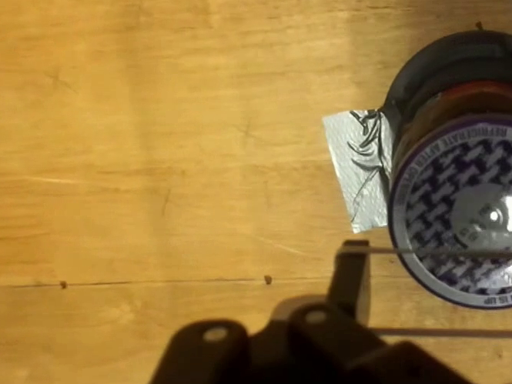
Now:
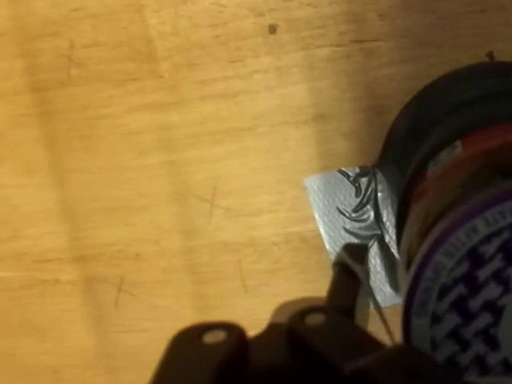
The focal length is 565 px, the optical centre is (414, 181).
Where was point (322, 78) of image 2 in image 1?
[342, 35]
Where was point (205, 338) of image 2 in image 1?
on the gripper
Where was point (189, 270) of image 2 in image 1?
[224, 187]
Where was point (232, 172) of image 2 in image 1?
[264, 109]
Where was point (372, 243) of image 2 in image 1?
[374, 173]
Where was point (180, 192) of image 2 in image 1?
[221, 122]
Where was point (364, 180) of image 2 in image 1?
[371, 121]
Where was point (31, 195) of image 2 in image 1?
[100, 117]
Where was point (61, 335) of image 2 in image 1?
[118, 235]
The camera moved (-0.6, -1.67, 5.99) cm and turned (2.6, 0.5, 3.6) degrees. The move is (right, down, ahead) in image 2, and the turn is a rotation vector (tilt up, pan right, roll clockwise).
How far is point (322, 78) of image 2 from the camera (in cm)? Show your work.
In image 1: (342, 35)
Lens distortion: small
With the camera's turn undone = (342, 35) rotated by (-2.6, -0.5, -3.6) degrees = (330, 67)
Disparity in y = 67 - 78 = -11 px
Pixels from centre = 67 - 181 = -114 px
Depth = (focal length * move down - pixels from centre * move ahead) / disparity = (565 * (-1.67) - (-114) * 5.99) / (-11) = (-943.55 - (-682.86)) / (-11) = -260.69 / (-11) = 23.7 cm
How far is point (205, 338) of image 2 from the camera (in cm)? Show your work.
In image 1: it moves with the camera, so can't triangulate
Depth by eye ~ 10.5 cm
